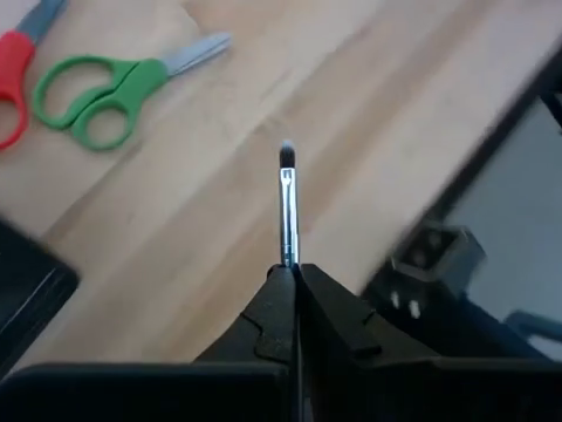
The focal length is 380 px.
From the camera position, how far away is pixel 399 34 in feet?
0.977

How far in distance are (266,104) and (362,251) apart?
130 millimetres

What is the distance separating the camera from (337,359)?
67 millimetres

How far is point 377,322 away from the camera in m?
0.071

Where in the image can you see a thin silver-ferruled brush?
[288,211]

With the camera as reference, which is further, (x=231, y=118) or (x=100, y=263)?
(x=231, y=118)

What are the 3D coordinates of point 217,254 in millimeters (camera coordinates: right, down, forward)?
(-43, 29, 252)

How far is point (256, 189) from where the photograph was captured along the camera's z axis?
0.854 ft

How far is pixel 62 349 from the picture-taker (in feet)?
0.720

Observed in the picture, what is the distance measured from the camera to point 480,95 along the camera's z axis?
12.91 inches

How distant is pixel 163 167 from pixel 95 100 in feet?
0.182

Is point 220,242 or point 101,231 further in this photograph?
point 220,242

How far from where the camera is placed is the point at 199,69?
0.244 metres

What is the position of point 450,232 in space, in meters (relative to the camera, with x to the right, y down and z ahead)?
(0.116, 0.015, 0.268)

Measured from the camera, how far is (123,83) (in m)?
0.223

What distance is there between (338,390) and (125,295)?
0.651 feet

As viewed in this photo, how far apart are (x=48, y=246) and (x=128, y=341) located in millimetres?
76

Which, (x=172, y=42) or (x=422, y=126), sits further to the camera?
(x=422, y=126)
